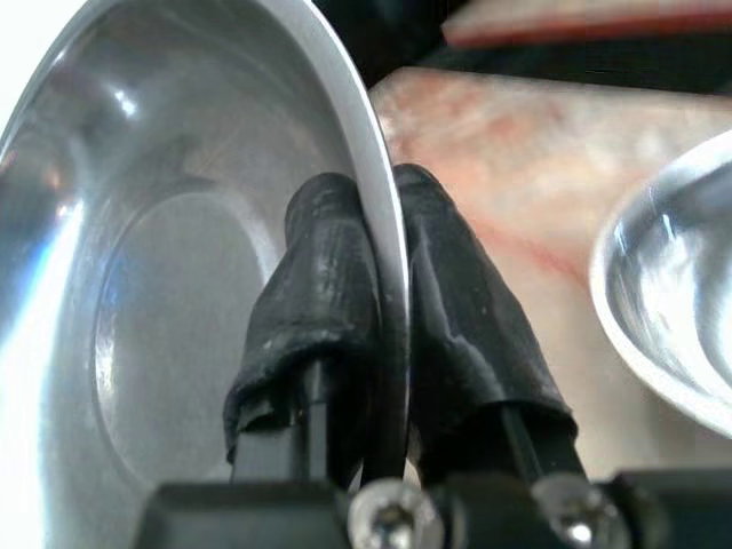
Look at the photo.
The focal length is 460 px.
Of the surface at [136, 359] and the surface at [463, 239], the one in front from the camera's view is the surface at [463, 239].
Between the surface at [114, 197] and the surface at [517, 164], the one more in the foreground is the surface at [114, 197].
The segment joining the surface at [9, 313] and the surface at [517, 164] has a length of 34 cm.
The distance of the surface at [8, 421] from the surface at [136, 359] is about 6 cm.
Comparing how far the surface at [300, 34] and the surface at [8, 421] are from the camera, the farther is the surface at [8, 421].
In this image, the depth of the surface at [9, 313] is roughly 17 cm.
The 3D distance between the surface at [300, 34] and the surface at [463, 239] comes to 5 cm.
